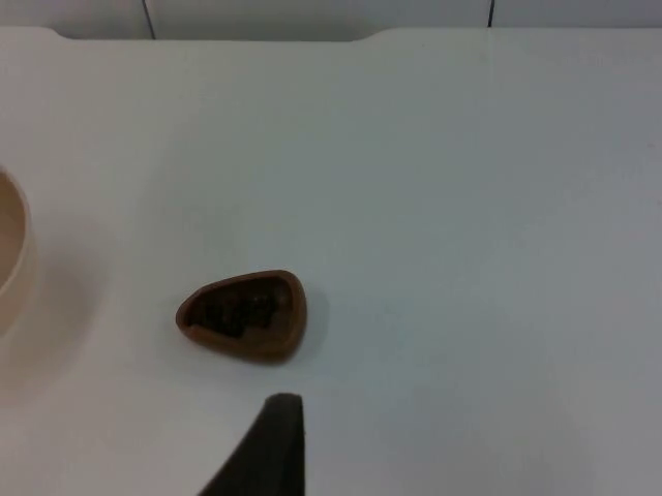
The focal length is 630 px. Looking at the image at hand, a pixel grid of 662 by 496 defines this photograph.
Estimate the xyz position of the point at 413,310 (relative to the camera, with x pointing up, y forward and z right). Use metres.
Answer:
(-0.034, 0.475, 0.063)

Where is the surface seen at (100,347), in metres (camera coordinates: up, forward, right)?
(-0.061, 0.470, -0.169)

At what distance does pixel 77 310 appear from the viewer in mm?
493

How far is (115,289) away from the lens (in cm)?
50.4

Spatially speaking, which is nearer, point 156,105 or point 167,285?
point 167,285

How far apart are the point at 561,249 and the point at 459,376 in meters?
0.147

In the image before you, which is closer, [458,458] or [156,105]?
[458,458]

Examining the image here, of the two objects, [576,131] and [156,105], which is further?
[156,105]

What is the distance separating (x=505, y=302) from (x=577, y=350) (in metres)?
0.061

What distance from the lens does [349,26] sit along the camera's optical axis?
0.731 meters

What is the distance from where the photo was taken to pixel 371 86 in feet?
2.176

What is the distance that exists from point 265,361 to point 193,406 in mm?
58

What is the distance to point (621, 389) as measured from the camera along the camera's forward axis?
1.390 ft

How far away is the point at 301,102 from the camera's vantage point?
652 mm

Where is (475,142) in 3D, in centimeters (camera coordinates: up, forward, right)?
(11.7, 59.6, 13.7)

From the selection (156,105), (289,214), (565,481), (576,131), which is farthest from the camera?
(156,105)

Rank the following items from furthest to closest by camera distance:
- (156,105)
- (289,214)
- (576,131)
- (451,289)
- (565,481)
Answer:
(156,105), (576,131), (289,214), (451,289), (565,481)

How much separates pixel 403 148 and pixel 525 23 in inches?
9.86

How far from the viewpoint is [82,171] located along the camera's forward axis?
60.0 cm

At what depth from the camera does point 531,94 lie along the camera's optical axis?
0.638 m

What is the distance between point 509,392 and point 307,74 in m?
0.414

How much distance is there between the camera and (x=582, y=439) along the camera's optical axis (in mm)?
403

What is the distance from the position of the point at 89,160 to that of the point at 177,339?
23.9 centimetres
